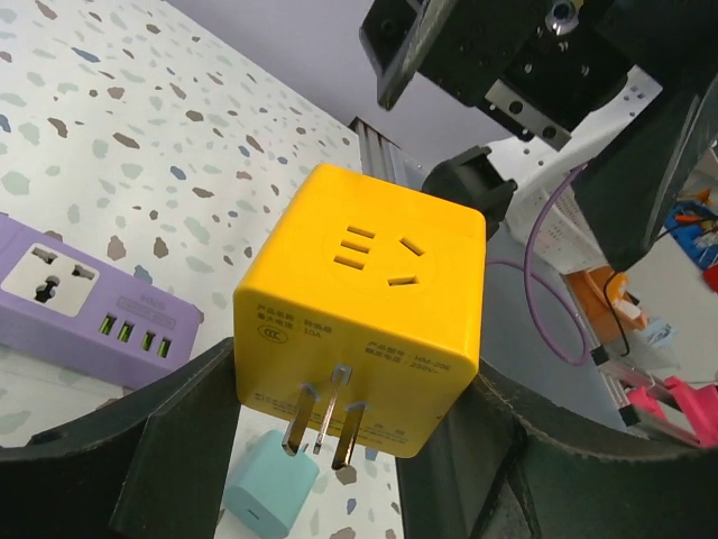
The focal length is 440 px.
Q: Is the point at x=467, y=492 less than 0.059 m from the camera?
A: No
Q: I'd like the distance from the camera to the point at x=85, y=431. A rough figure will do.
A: Approx. 0.07 m
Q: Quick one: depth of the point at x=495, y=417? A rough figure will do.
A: Approx. 0.09 m
